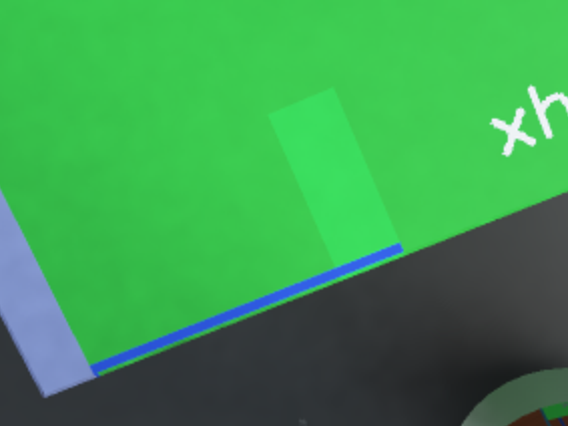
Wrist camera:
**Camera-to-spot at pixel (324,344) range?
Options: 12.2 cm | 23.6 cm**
23.6 cm

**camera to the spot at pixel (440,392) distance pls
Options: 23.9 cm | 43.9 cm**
23.9 cm

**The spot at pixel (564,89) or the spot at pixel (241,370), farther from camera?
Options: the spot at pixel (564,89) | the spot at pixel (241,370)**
the spot at pixel (241,370)

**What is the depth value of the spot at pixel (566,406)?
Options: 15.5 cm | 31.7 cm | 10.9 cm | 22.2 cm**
22.2 cm

